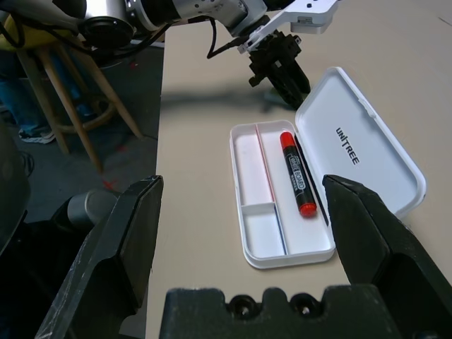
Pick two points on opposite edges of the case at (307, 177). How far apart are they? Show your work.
True span: about 15.9 cm
Opposite edges: (239, 220), (388, 128)
Span in pixels = sqrt((388 - 239)^2 + (220 - 128)^2) = 175 px
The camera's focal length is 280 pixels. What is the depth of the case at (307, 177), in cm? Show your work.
Depth = focal length * true span / span in pixels = 280 * 15.9 / 175 = 25.4 cm
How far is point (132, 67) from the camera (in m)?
2.163
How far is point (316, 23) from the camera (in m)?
0.310
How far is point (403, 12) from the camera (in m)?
0.601
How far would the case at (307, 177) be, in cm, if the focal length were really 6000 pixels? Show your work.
Depth = focal length * true span / span in pixels = 6000 * 15.9 / 175 = 545.1 cm
